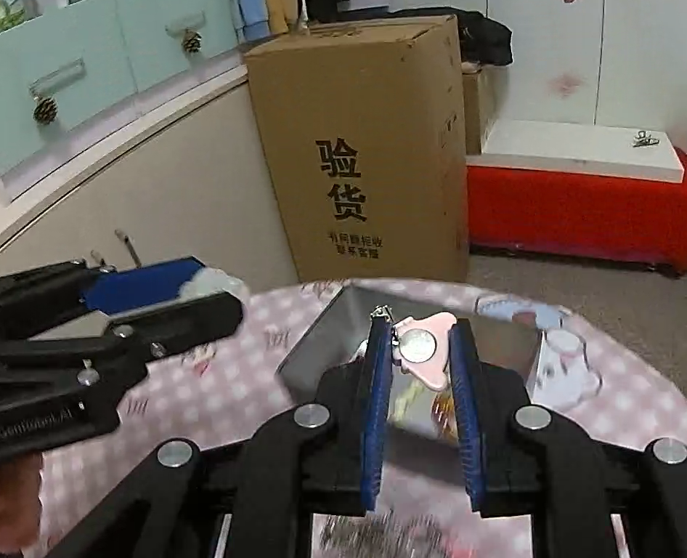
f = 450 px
How far is the surface at (x=266, y=323) from me, looking through this camera? 413 millimeters.
Which is the more distant of the surface at (x=215, y=199) and the surface at (x=135, y=65)? The surface at (x=215, y=199).
distance from the surface at (x=651, y=83) to the surface at (x=139, y=178)? 1518 millimeters.
Does the surface at (x=162, y=327) appear closer to the camera than the surface at (x=566, y=10) in this picture? Yes.
is the surface at (x=139, y=178) nearer to camera compared to the surface at (x=651, y=83) Yes.
